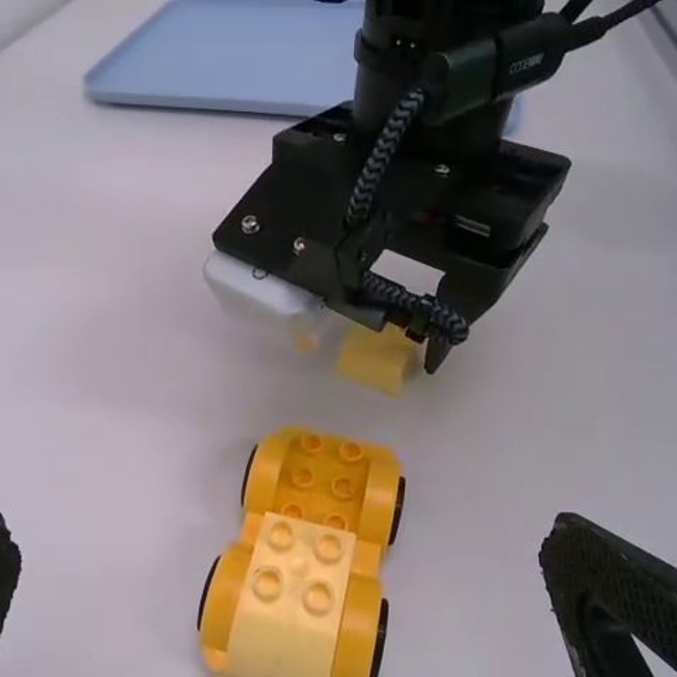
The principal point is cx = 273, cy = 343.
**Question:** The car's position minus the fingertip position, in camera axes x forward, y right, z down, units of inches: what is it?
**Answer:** (4.7, 1.0, 0.8)

